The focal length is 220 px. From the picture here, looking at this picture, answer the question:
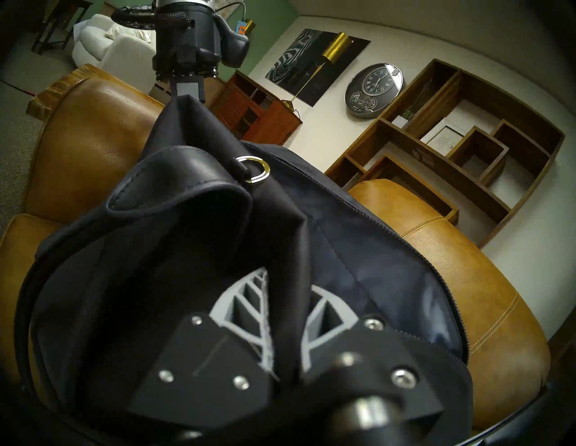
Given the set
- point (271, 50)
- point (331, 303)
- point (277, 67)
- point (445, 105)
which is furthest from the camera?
point (271, 50)

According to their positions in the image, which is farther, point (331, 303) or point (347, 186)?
point (347, 186)

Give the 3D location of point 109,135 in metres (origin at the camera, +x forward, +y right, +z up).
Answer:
(0.265, -0.240, 0.113)

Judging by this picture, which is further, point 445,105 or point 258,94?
point 258,94

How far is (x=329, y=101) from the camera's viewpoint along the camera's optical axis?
7.698ft

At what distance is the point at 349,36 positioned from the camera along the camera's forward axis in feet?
7.973

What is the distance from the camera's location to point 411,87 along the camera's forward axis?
1.485 metres

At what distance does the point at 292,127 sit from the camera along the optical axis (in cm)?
249.8

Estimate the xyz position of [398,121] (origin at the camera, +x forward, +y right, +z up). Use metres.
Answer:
(1.552, 0.854, 0.721)

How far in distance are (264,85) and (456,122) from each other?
2820 mm

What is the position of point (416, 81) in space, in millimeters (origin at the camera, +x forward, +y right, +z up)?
(1464, 994, 1031)

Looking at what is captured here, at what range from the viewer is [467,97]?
4.604ft

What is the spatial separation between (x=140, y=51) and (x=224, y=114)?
57.93 inches

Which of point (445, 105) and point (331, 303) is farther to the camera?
point (445, 105)

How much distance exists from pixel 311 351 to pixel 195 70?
290 mm

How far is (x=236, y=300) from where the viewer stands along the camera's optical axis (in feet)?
0.287

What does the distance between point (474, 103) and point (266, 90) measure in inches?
78.94

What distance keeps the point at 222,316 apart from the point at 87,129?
331 mm

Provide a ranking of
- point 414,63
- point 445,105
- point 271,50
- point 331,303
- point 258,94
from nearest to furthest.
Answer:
point 331,303 < point 445,105 < point 414,63 < point 258,94 < point 271,50

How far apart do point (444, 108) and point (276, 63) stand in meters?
2.832

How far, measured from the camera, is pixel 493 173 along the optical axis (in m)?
1.084

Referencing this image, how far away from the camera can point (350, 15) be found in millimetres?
2478

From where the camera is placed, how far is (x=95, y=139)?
0.252m
